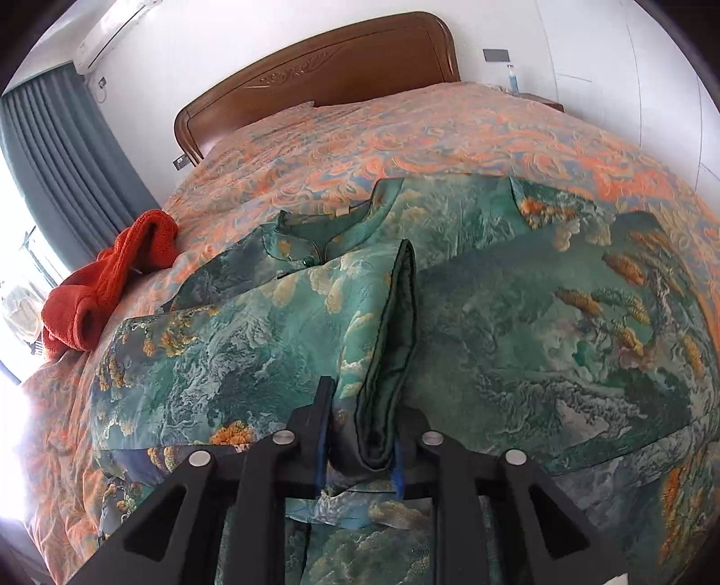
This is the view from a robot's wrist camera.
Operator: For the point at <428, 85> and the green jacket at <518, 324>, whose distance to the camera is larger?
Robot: point at <428, 85>
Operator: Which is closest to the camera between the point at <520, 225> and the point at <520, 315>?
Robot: point at <520, 315>
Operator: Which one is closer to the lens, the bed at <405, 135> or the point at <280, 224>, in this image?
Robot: point at <280, 224>
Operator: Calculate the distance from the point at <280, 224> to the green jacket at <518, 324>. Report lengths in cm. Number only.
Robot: 26.0
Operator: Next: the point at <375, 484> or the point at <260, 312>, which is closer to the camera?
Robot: point at <375, 484>
